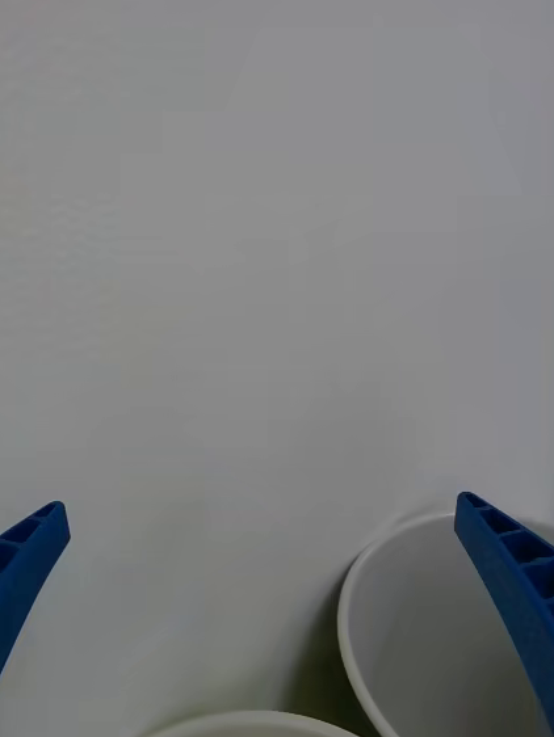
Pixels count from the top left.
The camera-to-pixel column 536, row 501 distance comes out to 0.570 m.
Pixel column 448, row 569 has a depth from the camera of 0.380 m.
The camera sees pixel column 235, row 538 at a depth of 0.247 m.
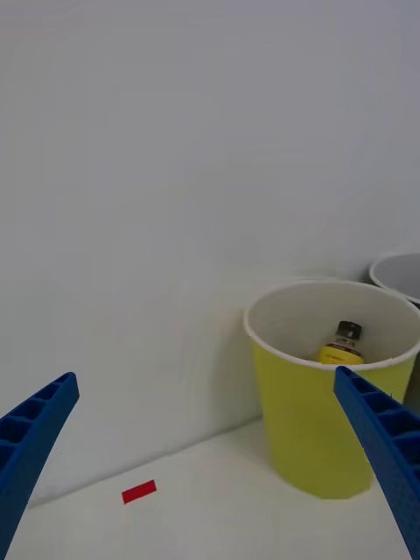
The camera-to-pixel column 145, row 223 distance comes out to 0.391 m.
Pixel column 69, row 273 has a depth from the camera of 0.380 m.
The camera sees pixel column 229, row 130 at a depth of 0.397 m.
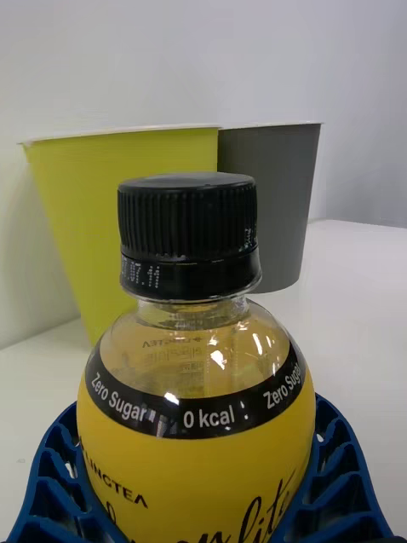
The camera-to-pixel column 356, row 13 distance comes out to 0.753 m.
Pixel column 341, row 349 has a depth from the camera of 0.352 m.
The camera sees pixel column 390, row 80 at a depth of 0.922 m.
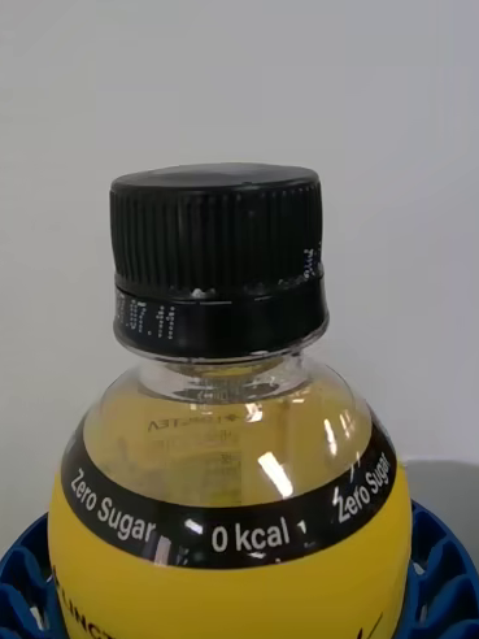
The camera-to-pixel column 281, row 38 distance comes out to 0.231 m.
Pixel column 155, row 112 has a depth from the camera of 0.205 m.
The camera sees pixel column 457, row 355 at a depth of 0.445 m.
